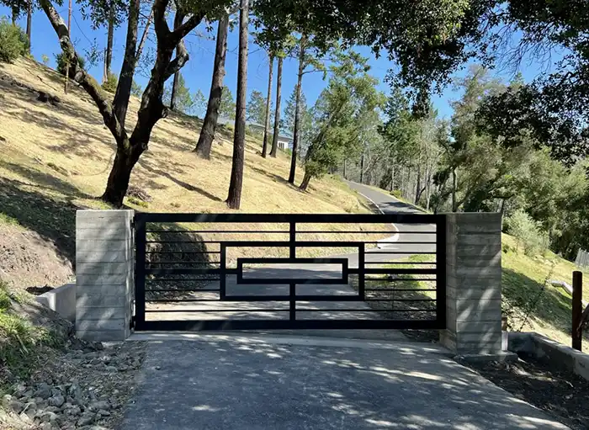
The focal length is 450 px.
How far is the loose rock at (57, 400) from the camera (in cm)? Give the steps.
Edges: (48, 401), (64, 401)
Physical size: about 11.9 cm
Size in the image = 64 - 48 = 16 px
Depth = focal length * physical size / size in the image = 450 * 11.9 / 16 = 334.7 cm
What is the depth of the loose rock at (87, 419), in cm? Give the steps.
Edges: (77, 422), (95, 418)
Physical size: about 12.9 cm
Size in the image = sqrt((95 - 77)^2 + (422 - 418)^2) = 18 px
Depth = focal length * physical size / size in the image = 450 * 12.9 / 18 = 322.5 cm
